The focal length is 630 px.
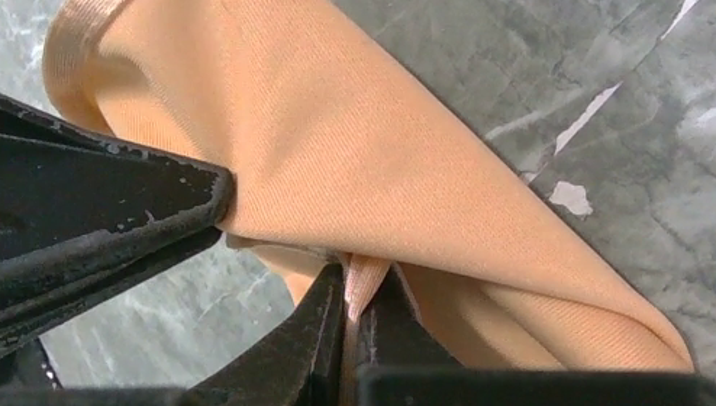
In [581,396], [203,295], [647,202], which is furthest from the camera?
[203,295]

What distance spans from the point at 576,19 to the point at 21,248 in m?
0.104

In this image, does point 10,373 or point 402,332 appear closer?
point 402,332

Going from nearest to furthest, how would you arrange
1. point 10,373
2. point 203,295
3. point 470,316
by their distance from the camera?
point 470,316 → point 203,295 → point 10,373

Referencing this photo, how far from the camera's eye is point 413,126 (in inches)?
4.46

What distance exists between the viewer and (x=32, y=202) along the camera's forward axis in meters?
0.108

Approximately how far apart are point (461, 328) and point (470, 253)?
35 mm

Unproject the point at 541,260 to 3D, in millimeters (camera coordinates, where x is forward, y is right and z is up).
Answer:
(110, 32, -10)

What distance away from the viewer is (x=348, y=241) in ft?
0.368

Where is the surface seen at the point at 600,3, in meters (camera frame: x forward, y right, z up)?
(0.113, 0.045, 0.037)

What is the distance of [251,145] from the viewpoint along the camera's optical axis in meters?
0.117

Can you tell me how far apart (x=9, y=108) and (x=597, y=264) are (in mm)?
110

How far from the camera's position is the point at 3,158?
0.113m

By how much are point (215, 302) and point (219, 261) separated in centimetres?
1.5

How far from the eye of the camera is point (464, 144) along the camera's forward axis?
0.116m

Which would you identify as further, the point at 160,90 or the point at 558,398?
the point at 160,90

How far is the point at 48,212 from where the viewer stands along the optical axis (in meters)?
0.107

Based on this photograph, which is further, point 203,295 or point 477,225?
point 203,295

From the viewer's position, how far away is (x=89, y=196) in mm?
110

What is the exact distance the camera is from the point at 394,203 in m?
0.111

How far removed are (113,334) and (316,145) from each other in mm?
187

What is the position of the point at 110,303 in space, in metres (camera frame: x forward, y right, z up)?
(0.261, -0.101, -0.041)

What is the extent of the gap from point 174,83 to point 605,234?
0.087 metres
